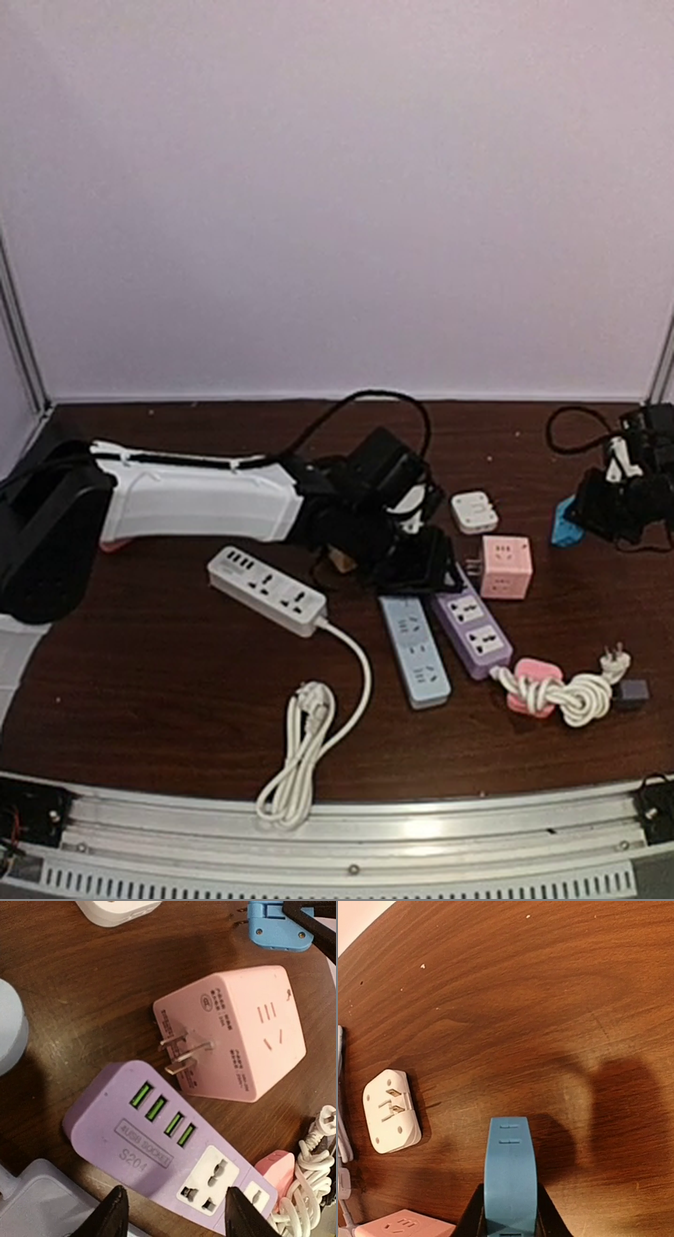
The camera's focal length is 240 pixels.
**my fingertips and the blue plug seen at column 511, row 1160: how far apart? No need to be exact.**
30 mm.

